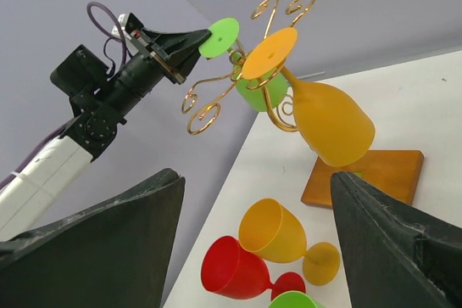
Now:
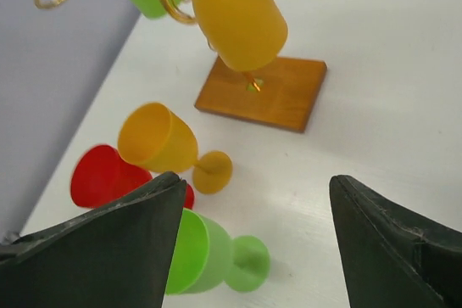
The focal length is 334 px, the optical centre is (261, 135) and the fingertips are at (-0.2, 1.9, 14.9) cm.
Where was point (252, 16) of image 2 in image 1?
[341, 122]
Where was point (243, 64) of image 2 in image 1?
[339, 161]
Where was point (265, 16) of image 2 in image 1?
[353, 120]
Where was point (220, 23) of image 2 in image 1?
[317, 130]
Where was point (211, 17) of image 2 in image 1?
[309, 126]
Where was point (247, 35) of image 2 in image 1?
[339, 137]
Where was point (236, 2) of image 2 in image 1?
[328, 113]
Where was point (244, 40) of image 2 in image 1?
[337, 141]
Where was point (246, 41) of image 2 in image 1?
[339, 141]
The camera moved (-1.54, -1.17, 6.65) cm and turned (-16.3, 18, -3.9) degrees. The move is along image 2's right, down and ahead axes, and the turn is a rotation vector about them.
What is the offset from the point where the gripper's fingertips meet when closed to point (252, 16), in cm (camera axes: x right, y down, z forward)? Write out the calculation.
Match in image 1: (341, 122)
Lens distortion: small, but the point shifts too little to triangulate reliably
Depth ≈ 31.5 cm
Right of the camera = (x - centre x) * depth / focal length = (252 - 261) * 31.5 / 334 = -0.8 cm
Down from the camera = (y - centre y) * depth / focal length = (16 - 135) * 31.5 / 334 = -11.2 cm
Offset = (right, down, depth) - fingertips = (-0.8, -11.2, 31.5) - (-0.2, 1.9, 14.9) = (-0.6, -13.1, 16.6) cm
Would closing now pinch that exact spot? no
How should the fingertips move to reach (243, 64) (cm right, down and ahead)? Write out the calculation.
Match in image 1: (339, 161)
Lens distortion: small
Without the rotation = (339, 161) rotated by (16.3, -18, 3.9) degrees = (234, 66)
Disparity in x = 234 - 243 = -9 px, too small to triangulate
Depth ≈ 35.9 cm
Right of the camera = (x - centre x) * depth / focal length = (243 - 261) * 35.9 / 334 = -1.9 cm
Down from the camera = (y - centre y) * depth / focal length = (64 - 135) * 35.9 / 334 = -7.6 cm
Offset = (right, down, depth) - fingertips = (-1.9, -7.6, 35.9) - (-0.2, 1.9, 14.9) = (-1.7, -9.5, 21.0) cm
Would closing now pinch that exact spot? no
